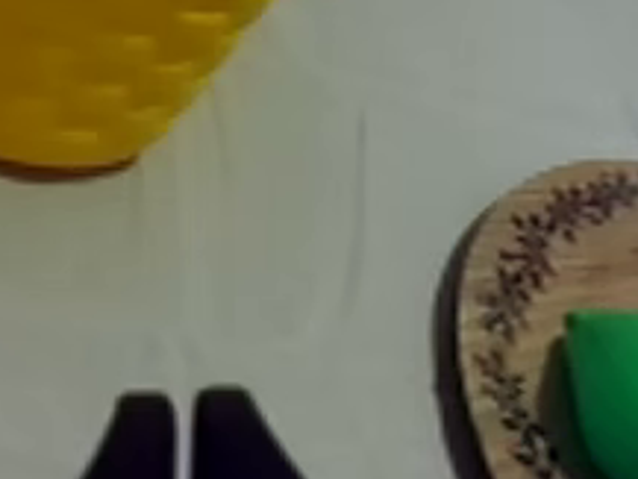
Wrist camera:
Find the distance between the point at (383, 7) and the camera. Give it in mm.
594 mm
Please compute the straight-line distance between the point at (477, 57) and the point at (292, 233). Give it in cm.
20 cm
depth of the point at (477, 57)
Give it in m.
0.59 m
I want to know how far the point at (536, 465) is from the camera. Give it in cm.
39 cm
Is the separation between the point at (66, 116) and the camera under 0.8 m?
Yes
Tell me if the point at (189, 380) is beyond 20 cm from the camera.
Yes
